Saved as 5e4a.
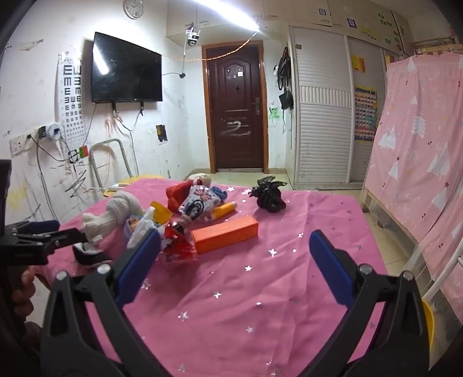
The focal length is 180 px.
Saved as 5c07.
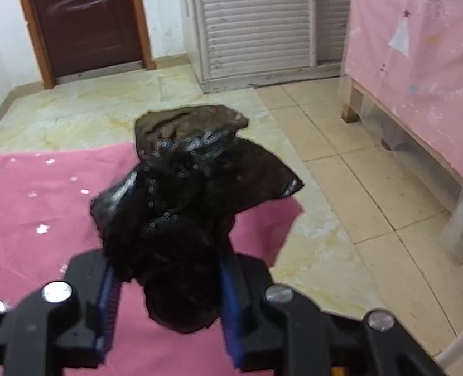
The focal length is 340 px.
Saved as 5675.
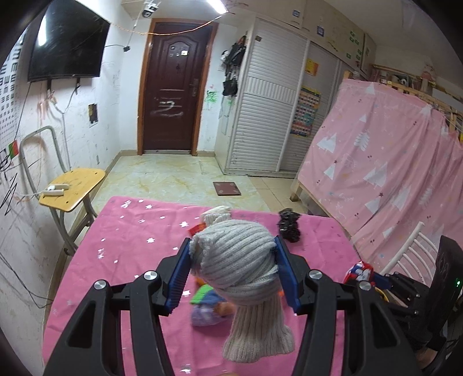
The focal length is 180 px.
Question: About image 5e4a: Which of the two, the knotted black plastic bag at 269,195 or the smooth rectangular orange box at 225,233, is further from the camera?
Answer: knotted black plastic bag

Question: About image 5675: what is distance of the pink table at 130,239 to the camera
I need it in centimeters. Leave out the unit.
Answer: 26.9

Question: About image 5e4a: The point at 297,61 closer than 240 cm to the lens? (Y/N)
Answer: Y.

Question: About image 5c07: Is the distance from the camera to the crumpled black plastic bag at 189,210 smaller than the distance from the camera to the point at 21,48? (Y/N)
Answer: Y.

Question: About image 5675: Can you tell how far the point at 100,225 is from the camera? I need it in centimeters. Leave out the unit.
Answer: 27.2

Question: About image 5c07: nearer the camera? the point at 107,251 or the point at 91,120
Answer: point at 107,251

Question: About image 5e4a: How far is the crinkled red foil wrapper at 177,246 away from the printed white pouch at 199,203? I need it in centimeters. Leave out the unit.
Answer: 9.7

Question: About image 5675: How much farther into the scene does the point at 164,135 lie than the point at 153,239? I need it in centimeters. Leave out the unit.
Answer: 205.3

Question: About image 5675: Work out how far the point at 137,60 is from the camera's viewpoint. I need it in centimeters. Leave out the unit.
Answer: 154.2

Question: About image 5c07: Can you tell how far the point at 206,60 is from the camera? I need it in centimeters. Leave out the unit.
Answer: 196.2

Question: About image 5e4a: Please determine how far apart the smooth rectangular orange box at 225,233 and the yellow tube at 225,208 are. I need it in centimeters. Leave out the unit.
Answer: 8.2

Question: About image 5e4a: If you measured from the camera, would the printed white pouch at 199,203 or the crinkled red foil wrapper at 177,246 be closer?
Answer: crinkled red foil wrapper

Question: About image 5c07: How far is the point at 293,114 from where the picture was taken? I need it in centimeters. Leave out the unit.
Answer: 185.2

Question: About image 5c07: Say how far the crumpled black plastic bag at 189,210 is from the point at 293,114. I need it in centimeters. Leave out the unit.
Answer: 183.5

